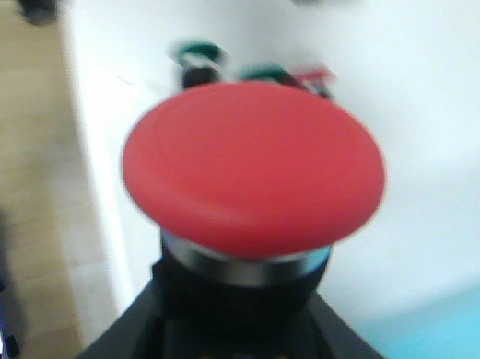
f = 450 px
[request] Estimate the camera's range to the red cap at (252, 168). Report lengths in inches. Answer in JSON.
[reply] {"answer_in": 2.9}
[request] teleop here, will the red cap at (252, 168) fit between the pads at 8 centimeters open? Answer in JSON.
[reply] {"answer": true}
